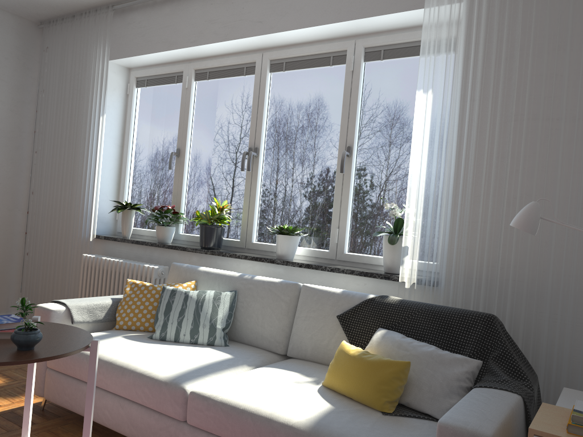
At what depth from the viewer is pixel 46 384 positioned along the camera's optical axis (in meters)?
2.70

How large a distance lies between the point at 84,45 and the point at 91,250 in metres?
1.80

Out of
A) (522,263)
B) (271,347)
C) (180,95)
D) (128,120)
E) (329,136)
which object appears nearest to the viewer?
(522,263)

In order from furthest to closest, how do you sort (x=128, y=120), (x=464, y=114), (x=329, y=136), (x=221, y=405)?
1. (x=128, y=120)
2. (x=329, y=136)
3. (x=464, y=114)
4. (x=221, y=405)

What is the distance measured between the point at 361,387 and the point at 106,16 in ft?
12.5

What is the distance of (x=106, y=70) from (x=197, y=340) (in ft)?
8.76

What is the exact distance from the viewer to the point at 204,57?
404 cm

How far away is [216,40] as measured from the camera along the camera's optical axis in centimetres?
370

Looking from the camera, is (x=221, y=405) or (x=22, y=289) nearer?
(x=221, y=405)

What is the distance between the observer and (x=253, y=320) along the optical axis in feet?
9.44

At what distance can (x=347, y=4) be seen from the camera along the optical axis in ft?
10.2

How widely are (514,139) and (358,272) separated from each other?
3.58ft

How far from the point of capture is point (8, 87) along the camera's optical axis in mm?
4757

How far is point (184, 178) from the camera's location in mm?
4123

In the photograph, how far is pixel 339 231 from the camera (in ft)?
10.9

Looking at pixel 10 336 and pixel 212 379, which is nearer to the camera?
pixel 10 336

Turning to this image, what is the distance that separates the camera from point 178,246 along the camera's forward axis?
148 inches

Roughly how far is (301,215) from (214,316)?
1033 millimetres

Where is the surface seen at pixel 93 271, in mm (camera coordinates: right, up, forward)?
(-1570, -352, 4005)

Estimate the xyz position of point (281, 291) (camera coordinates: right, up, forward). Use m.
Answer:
(-0.06, -0.37, 2.87)

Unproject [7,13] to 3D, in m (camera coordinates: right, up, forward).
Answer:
(-2.64, 1.99, 4.70)

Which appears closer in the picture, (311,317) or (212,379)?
(212,379)

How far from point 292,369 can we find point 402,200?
1.28 metres
